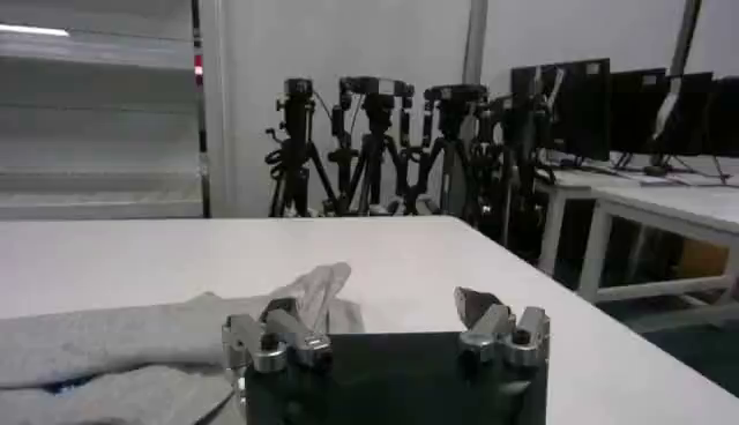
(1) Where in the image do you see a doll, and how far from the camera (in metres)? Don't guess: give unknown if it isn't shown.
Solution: unknown
